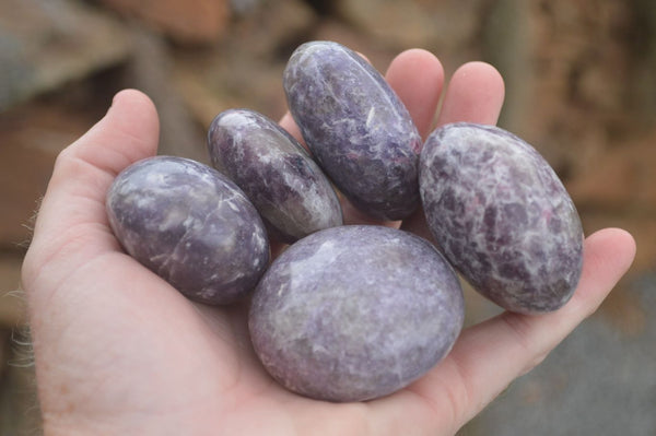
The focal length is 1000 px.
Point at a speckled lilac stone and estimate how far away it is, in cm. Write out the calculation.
Position in the image: (354, 313)
Endpoints: (252, 337), (459, 289)
Apparent size = √((459 − 252)² + (337 − 289)²) = 212 px
Actual size ≈ 6.1 cm
Distance from the camera = focal length × actual size / apparent size = 1000 × 6.1 / 212 = 28.8 cm
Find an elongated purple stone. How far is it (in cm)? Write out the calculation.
Position in the image: (501, 215)
Endpoints: (440, 128), (562, 305)
Apparent size = √((562 − 440)² + (305 − 128)²) = 215 px
Actual size ≈ 6.4 cm
Distance from the camera = focal length × actual size / apparent size = 1000 × 6.4 / 215 = 29.8 cm
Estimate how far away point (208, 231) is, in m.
0.30
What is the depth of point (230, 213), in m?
0.30
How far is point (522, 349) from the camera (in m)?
0.32
